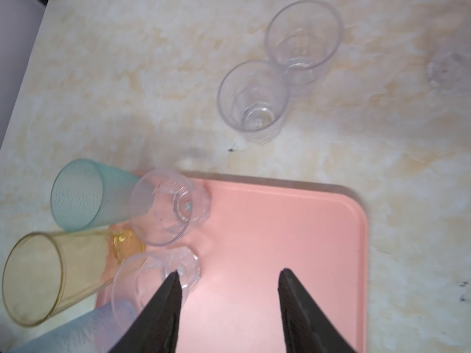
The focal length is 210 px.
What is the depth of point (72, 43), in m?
0.46
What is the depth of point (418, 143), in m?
0.26
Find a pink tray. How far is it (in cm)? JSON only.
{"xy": [269, 229], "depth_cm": 28.9}
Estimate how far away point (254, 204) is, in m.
0.30
